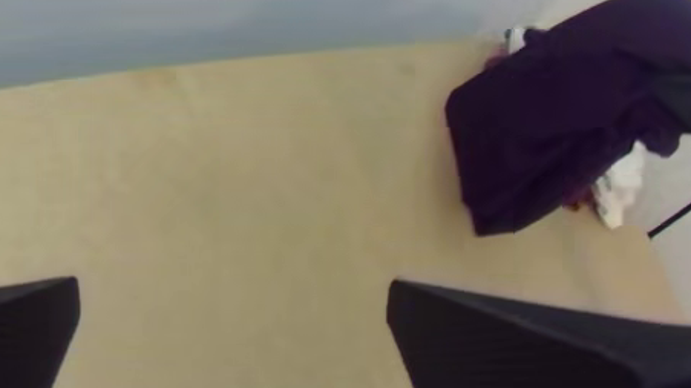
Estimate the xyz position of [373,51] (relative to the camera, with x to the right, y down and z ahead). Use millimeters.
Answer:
(37, -170, 623)

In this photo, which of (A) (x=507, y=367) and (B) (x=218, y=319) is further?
(B) (x=218, y=319)

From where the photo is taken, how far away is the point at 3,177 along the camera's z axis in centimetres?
34.1

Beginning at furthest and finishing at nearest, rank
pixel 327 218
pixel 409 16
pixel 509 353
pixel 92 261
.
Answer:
pixel 409 16
pixel 327 218
pixel 92 261
pixel 509 353

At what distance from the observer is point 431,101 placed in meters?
0.621

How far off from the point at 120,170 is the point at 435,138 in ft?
1.133

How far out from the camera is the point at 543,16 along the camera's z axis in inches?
42.81

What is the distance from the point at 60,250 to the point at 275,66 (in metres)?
0.294

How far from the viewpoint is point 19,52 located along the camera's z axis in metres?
0.486

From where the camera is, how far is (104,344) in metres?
0.322

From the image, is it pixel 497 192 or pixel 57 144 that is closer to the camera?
pixel 57 144

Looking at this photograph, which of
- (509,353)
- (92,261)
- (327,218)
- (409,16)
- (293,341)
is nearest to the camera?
(509,353)

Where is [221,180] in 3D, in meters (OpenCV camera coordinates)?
(-0.103, -0.011, 0.433)

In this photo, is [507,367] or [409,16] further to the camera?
[409,16]

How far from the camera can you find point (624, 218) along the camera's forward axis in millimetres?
704

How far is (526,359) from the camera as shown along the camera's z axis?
0.232ft

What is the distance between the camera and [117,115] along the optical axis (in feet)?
1.367

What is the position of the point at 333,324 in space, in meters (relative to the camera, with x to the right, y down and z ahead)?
(-0.007, 0.103, 0.414)

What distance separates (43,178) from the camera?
35.7 cm

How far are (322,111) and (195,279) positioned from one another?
0.752 feet

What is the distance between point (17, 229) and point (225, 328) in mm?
170

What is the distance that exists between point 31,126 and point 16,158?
0.034m

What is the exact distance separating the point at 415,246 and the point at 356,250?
66 millimetres
